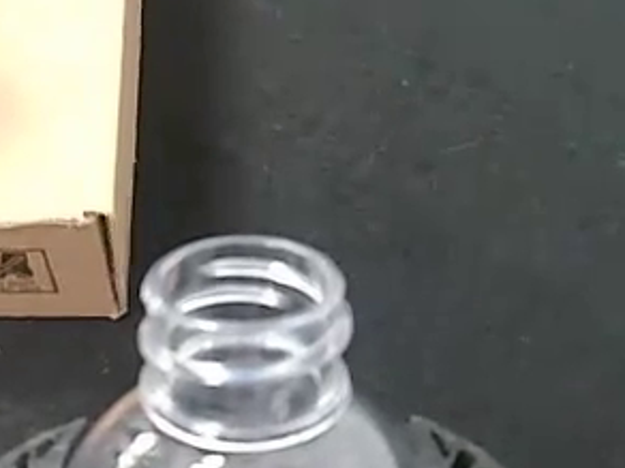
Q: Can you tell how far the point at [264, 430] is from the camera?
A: ~12.3 cm
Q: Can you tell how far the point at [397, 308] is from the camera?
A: ~26.5 cm
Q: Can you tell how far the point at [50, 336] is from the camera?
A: ~25.4 cm
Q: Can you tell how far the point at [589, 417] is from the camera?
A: ~25.2 cm
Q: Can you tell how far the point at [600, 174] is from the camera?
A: ~29.2 cm
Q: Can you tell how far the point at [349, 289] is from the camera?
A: ~26.7 cm
